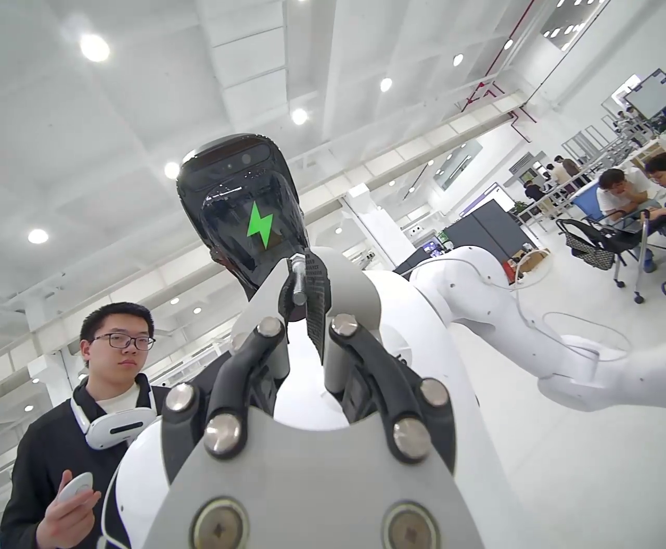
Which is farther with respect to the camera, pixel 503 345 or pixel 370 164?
pixel 370 164

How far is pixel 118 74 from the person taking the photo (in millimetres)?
2471

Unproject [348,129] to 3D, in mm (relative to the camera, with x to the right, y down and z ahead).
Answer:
(531, -2629, 4706)

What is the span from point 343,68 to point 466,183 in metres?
4.148

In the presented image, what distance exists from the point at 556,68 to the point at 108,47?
699.8cm

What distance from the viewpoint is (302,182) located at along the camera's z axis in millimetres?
5072

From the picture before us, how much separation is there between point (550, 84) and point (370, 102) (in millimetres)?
3643

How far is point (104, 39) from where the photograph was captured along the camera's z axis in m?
2.185

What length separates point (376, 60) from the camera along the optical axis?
12.598 ft

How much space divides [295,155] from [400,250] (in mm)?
2637

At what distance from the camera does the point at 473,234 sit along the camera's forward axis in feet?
11.478

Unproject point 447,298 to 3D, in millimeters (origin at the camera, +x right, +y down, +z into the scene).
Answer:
(186, 47, 361)

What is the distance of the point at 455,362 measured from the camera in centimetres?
26.7

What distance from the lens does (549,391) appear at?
39.6 centimetres

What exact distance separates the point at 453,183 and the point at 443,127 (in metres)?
1.422

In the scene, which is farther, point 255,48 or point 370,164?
point 370,164

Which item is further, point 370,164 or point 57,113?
point 370,164

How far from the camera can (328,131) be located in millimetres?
4512

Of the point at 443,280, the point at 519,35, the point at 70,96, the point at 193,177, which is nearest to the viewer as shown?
the point at 193,177

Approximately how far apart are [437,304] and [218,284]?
5410mm

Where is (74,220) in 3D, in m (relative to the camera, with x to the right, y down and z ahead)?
(-3.445, -0.659, 3.373)

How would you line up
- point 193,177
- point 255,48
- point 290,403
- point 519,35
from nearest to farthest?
point 290,403 < point 193,177 < point 255,48 < point 519,35

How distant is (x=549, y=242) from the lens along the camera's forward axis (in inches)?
141.27
